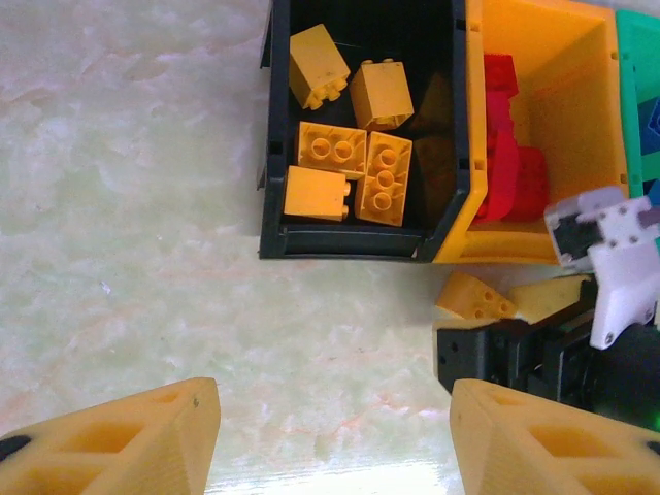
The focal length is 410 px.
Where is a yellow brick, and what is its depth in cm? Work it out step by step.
Location: (320, 72)
Opposite edges: (297, 34), (331, 100)
Apparent size = sqrt((331 - 297)**2 + (100 - 34)**2) = 74 px
Real size ~ 4.9 cm
Depth = focal length * real size / apparent size = 410 * 4.9 / 74 = 27.1 cm
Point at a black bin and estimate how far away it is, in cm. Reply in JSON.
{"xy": [420, 33], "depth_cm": 27.7}
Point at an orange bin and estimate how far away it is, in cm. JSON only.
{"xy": [560, 41], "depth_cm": 30.0}
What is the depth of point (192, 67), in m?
0.283
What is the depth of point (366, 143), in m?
0.288
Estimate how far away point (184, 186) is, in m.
0.275
